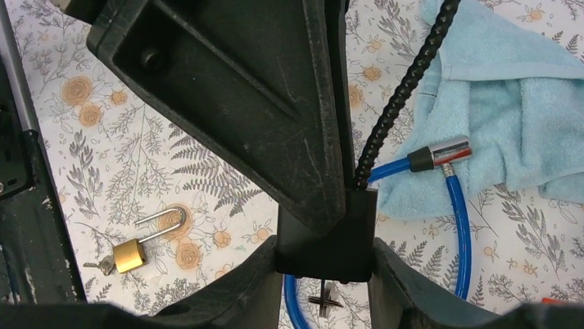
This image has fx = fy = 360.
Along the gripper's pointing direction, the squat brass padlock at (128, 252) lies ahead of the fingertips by 11.1 centimeters.
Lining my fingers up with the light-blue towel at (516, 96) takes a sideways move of 19.5 centimeters to the right.
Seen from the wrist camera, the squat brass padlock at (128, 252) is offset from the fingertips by 20.6 centimeters to the left.
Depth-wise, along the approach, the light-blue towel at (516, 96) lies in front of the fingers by 23.4 centimeters.
